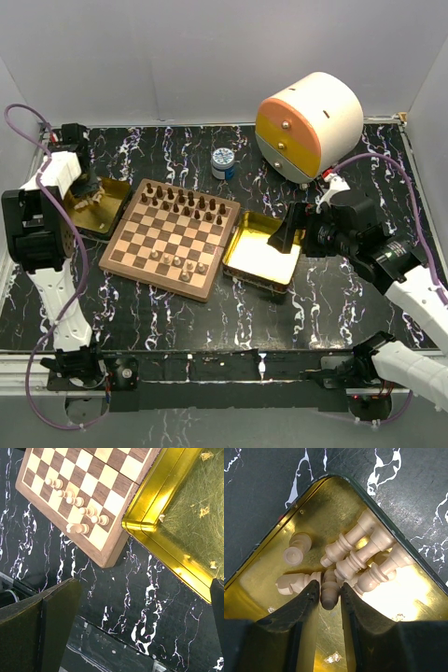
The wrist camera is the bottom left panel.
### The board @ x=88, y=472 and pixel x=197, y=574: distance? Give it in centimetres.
About 24.0 cm.

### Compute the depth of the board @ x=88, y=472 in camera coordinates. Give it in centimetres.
About 39.5 cm.

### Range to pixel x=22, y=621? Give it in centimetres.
About 9.2 cm.

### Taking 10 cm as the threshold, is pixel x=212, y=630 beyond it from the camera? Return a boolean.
True

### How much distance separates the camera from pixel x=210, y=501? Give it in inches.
About 11.4 in.

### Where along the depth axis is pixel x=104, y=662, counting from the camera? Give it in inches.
About 17.1 in.

